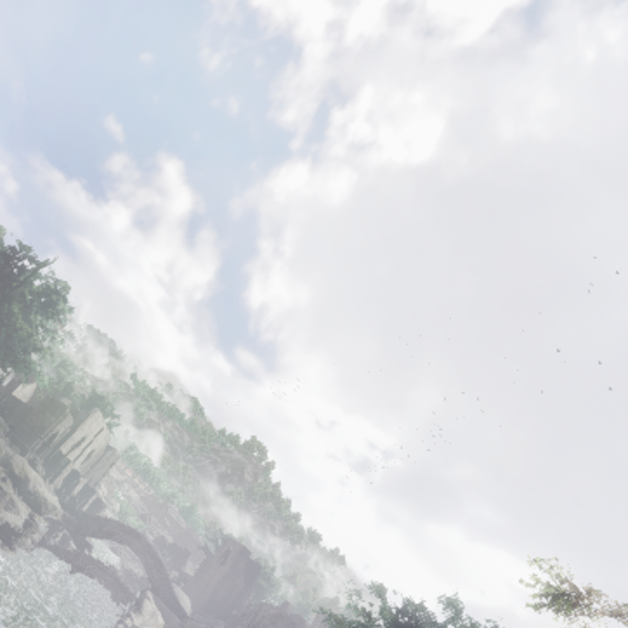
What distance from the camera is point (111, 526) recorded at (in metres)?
57.5

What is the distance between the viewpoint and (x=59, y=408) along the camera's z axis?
2283 inches

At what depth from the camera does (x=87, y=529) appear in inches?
2232

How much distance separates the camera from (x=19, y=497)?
4163cm

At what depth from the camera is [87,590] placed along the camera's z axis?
45.1 meters

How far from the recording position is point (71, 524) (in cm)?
5554

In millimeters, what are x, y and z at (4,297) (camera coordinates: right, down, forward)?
(-24962, -1414, 41474)

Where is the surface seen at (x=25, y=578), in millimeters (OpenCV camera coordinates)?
(-17914, 15859, 34134)

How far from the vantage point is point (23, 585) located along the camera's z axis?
107ft

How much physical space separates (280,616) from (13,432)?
31.9 m

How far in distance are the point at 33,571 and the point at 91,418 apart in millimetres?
36005

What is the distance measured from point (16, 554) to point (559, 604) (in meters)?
34.4

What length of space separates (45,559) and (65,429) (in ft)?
86.5

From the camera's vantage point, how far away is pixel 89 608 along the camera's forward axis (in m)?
40.8

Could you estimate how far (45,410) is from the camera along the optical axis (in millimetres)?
57503

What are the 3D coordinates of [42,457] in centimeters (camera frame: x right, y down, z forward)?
(-3107, 1577, 6153)
